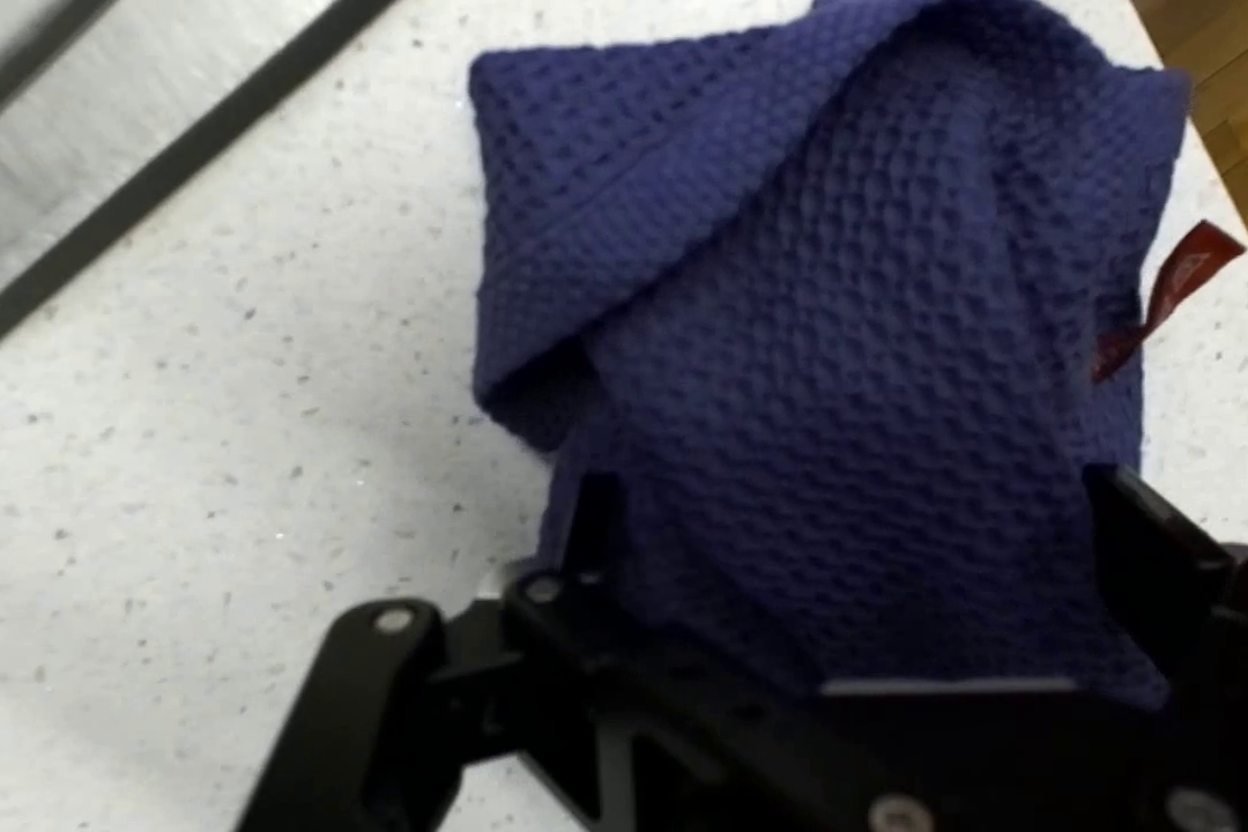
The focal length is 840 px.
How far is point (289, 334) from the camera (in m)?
0.180
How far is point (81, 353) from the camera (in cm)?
17.8
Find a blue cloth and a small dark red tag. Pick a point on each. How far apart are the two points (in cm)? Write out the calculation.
Blue cloth: pixel (824, 206), depth ~ 13.9 cm
Small dark red tag: pixel (1209, 250), depth ~ 16.2 cm
Difference in the image plane ~ 7.8 cm
Depth difference = 16.2 - 13.9 = 2.3 cm
Total distance = sqrt(difference in the image plane**2 + depth difference**2) = sqrt(7.8**2 + 2.3**2) = 8.1 cm
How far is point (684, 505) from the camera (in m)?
0.149
